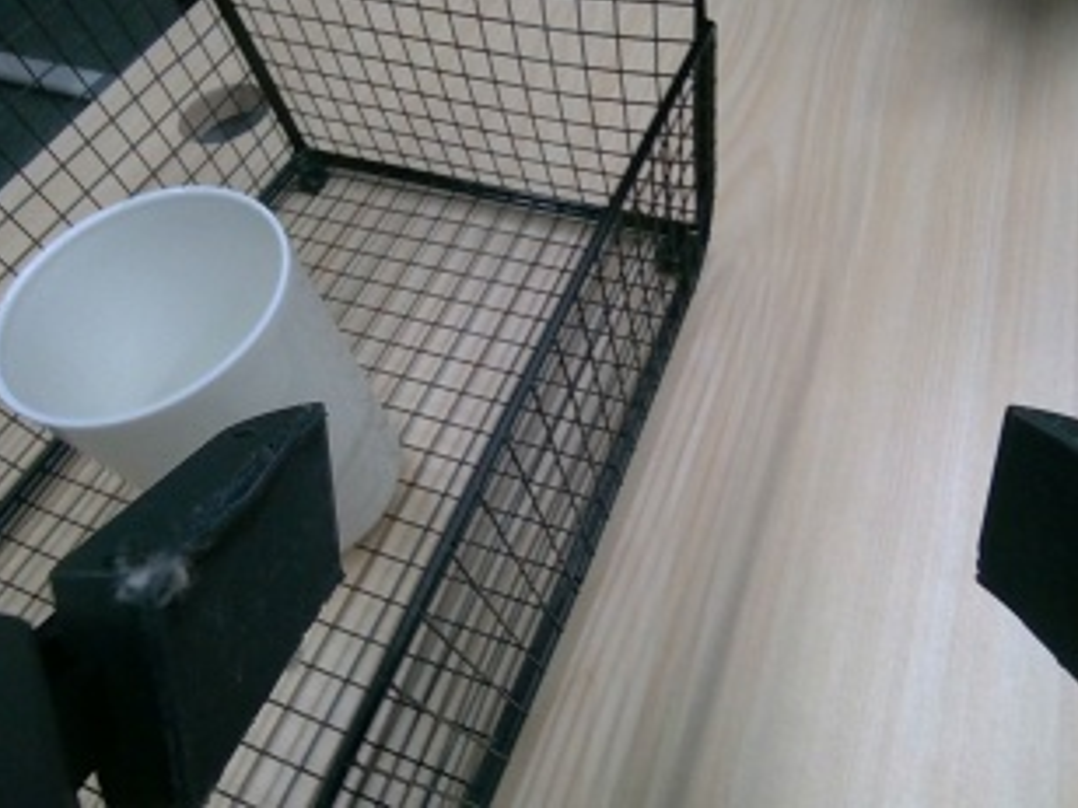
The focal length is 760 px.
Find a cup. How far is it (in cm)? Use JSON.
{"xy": [180, 341], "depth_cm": 22.7}
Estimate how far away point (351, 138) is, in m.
0.377
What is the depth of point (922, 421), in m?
0.261
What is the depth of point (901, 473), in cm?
25.1
